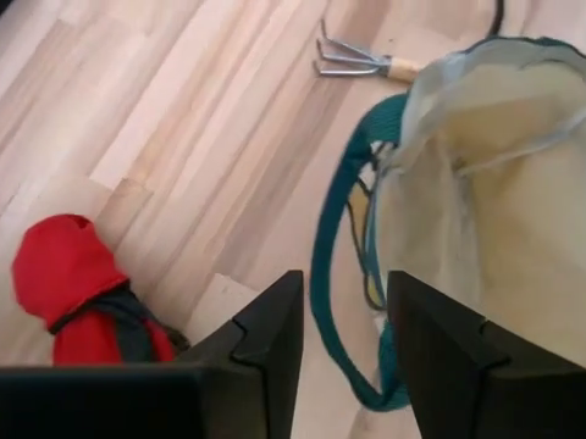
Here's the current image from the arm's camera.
The camera depth at the surface at (x=5, y=293) is 277 millimetres.
The range from the camera to the surface at (x=209, y=246) is 291 millimetres.
The camera depth at the surface at (x=352, y=295) is 289 millimetres.
Out of the surface at (x=151, y=143) and the surface at (x=16, y=274), the one further from the camera is the surface at (x=151, y=143).
